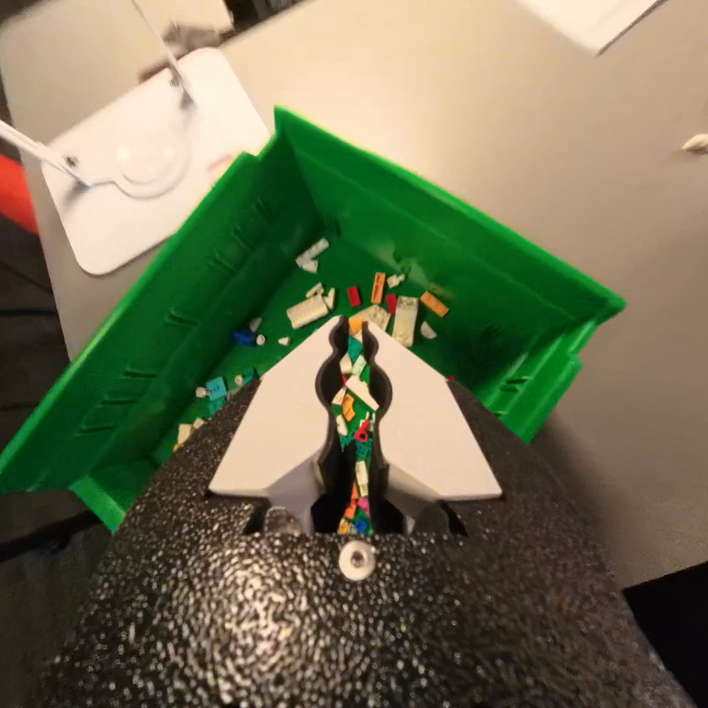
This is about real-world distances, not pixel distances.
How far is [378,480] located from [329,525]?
0.578 feet

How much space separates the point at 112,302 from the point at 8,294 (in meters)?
1.535

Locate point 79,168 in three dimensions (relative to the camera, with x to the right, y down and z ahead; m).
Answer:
(-0.269, -0.182, 0.291)

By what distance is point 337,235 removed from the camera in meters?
0.260

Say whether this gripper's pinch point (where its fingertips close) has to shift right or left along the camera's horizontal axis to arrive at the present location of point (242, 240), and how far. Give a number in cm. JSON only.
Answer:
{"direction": "left", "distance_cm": 7.7}

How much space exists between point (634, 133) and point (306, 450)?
0.359 meters

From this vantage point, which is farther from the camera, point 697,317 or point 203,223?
point 697,317

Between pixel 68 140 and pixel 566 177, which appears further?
pixel 68 140

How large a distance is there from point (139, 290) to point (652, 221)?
36.7cm

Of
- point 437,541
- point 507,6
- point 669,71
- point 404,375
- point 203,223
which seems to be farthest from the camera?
point 507,6

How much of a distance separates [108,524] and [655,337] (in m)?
0.418

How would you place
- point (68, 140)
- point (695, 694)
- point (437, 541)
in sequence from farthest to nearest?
1. point (68, 140)
2. point (695, 694)
3. point (437, 541)

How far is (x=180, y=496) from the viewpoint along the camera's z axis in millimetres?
63

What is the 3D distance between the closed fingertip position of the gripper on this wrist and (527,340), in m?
0.121

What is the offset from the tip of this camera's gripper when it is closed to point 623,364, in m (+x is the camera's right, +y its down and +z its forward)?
(0.202, 0.023, 0.071)

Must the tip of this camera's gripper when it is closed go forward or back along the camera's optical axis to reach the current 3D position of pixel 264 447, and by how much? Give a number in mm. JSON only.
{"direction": "back", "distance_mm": 79}

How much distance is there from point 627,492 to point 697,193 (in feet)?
0.772

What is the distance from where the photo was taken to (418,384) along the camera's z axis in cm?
9.5

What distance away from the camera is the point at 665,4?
253 mm

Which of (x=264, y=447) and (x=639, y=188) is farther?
(x=639, y=188)

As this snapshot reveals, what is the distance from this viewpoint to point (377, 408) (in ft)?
0.773

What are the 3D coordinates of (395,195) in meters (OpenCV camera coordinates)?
(0.024, -0.091, 0.171)

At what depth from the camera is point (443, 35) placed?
278mm

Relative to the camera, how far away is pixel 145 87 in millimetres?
312

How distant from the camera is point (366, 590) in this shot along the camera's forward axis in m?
0.046

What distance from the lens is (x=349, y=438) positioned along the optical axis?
236mm

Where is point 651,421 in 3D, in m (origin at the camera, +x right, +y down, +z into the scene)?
(0.216, 0.049, 0.216)
